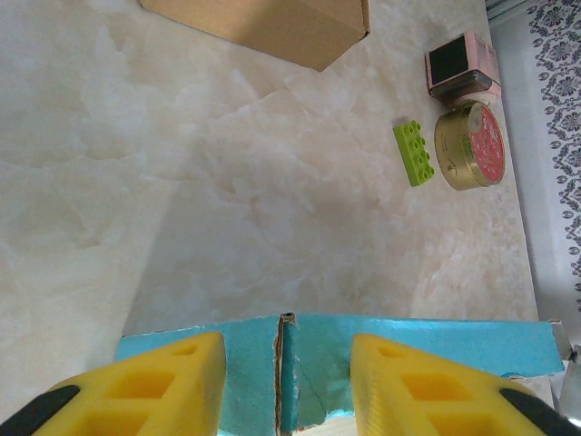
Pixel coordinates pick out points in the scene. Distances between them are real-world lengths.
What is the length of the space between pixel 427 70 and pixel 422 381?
1.403 ft

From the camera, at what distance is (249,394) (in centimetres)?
8.9

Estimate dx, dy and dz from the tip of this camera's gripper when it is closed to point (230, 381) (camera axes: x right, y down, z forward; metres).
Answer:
(-0.015, 0.008, 0.000)

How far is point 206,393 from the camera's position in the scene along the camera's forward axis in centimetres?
7.6

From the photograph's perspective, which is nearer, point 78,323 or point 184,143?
point 78,323

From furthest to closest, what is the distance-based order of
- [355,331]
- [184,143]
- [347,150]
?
1. [347,150]
2. [184,143]
3. [355,331]

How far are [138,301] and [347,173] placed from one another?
19.4 centimetres

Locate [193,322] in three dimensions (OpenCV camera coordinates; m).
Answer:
(-0.051, 0.058, 0.202)

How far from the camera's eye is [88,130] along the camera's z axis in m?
0.180

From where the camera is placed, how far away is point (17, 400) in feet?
0.489

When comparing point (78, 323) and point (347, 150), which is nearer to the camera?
point (78, 323)

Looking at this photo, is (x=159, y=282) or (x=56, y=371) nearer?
(x=56, y=371)

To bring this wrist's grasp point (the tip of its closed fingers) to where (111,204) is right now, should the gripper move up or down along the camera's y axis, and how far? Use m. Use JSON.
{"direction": "up", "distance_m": 0.043}

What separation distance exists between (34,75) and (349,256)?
0.771 ft

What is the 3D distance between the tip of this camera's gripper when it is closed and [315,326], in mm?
10

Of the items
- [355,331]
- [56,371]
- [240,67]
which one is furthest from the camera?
[240,67]

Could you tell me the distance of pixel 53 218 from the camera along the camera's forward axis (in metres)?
0.165

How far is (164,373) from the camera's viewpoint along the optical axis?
2.79 inches

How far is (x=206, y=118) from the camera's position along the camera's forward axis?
22.4 cm

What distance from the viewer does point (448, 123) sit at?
0.408 m

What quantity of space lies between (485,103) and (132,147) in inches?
16.00

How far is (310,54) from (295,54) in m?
0.013

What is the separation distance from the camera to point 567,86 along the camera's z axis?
1.894 ft

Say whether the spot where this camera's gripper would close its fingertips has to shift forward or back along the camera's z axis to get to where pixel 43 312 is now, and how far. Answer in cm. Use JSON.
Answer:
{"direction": "forward", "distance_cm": 6.4}

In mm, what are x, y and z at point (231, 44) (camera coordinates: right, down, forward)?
(-37, -121, 243)

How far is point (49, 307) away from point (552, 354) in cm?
24.3

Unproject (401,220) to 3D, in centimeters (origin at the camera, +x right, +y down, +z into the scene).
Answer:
(11.4, -0.1, 34.8)
